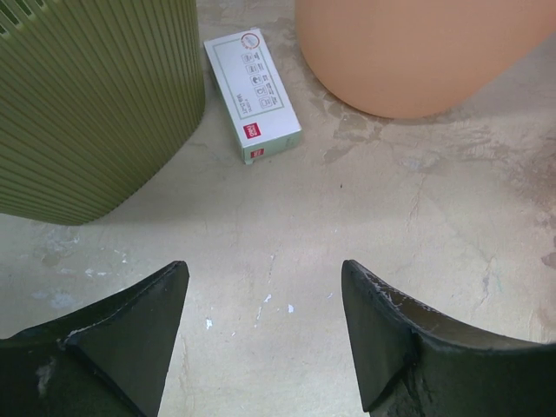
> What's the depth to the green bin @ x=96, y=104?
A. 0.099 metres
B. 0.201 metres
B
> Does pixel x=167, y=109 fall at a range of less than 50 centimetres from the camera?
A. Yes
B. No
A
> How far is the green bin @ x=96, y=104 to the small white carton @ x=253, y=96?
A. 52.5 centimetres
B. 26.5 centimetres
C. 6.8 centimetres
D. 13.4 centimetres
D
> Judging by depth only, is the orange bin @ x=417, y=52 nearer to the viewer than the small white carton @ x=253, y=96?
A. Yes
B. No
A
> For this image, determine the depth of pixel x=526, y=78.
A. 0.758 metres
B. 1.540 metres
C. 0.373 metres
C
